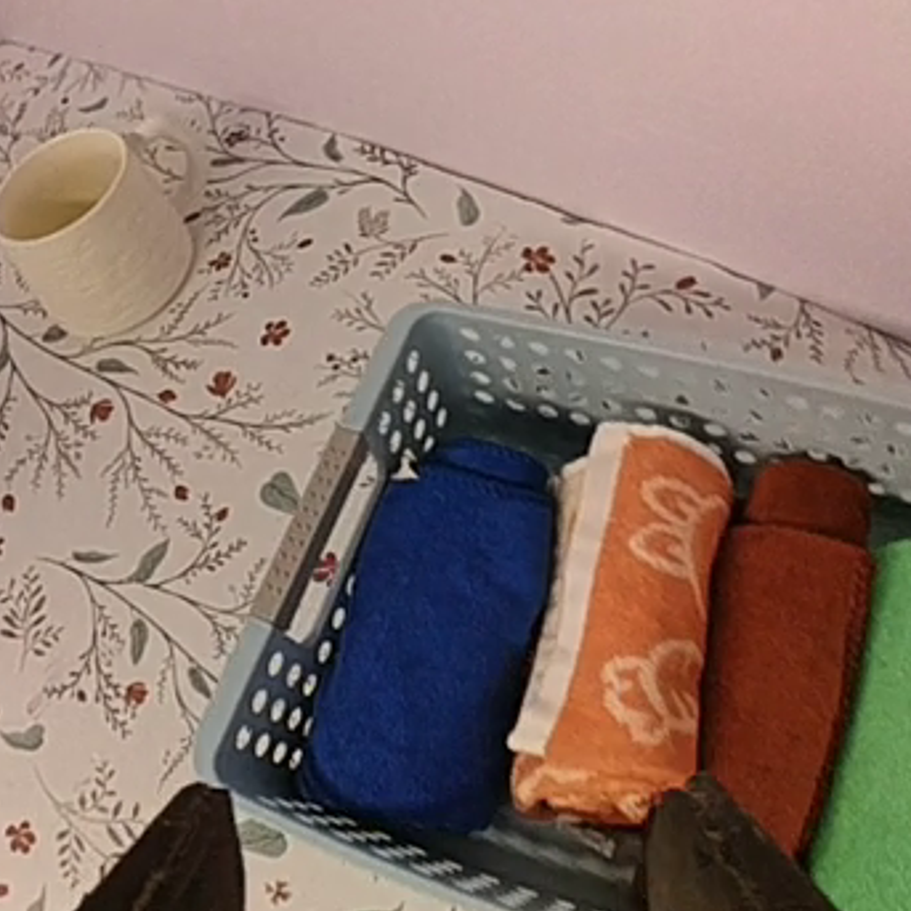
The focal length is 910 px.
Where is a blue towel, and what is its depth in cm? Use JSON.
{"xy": [431, 633], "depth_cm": 31.0}
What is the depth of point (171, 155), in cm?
59.0
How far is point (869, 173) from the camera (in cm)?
34.5
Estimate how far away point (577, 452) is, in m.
0.407
